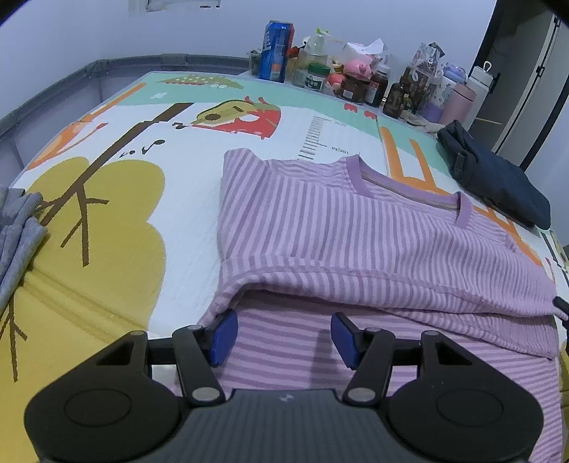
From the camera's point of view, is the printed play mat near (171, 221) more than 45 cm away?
No.

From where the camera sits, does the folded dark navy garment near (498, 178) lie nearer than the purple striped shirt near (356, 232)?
No.

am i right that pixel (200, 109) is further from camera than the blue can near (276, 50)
No.

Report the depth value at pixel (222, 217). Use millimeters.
207

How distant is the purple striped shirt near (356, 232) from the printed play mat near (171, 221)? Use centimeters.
16.1

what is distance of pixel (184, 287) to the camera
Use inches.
7.1

